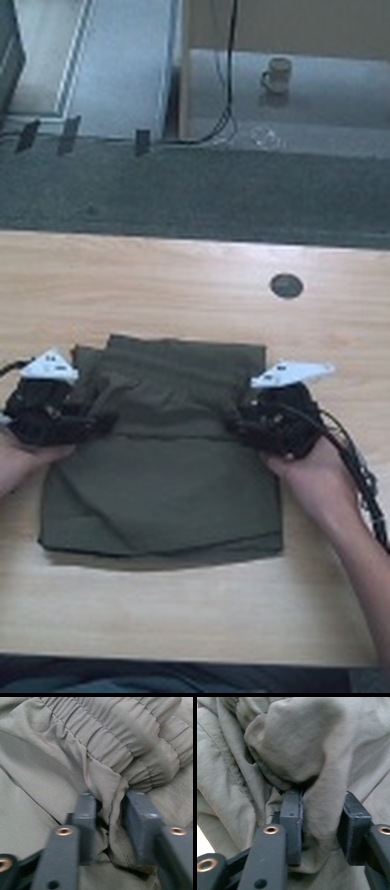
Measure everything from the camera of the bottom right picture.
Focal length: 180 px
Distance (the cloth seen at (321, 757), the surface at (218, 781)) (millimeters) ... 54
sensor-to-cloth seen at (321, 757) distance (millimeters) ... 83
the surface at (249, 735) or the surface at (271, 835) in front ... surface at (271, 835)
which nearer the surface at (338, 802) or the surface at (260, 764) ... surface at (338, 802)
